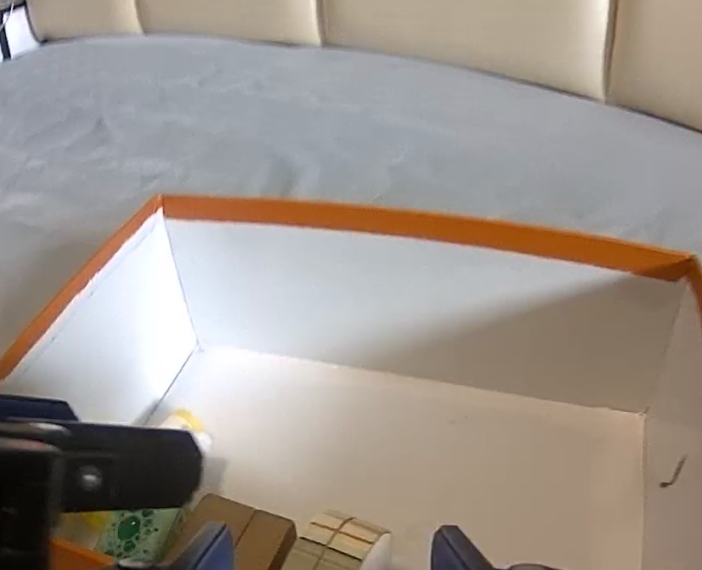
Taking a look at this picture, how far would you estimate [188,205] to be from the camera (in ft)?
1.173

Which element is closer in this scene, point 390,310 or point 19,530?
point 19,530

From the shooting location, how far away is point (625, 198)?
590mm

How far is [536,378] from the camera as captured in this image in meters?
0.358

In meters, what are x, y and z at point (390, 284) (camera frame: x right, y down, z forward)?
(0.022, -0.001, 0.351)

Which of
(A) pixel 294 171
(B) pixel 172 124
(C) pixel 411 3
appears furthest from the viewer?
(C) pixel 411 3

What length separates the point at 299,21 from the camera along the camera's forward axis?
103.6 cm

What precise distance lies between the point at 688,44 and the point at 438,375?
62.1cm

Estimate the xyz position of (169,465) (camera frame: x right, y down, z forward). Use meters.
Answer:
(-0.040, 0.038, 0.130)

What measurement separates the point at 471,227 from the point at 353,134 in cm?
43.9

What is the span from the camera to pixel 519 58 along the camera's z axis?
86.2 centimetres

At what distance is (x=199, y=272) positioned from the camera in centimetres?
38.4

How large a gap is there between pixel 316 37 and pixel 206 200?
0.788 meters

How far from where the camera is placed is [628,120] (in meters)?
0.769

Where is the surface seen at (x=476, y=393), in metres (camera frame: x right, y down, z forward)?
(0.076, 0.065, 0.376)

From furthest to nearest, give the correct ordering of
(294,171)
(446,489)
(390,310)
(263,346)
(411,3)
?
(411,3) → (294,171) → (263,346) → (390,310) → (446,489)

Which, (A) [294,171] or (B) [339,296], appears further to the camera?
(A) [294,171]

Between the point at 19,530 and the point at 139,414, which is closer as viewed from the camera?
the point at 19,530

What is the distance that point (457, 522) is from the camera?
30.4 centimetres

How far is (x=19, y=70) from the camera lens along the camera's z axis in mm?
1237

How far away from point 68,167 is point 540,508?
0.652 meters

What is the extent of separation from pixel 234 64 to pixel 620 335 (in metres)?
0.861

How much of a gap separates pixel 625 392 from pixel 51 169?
680 mm
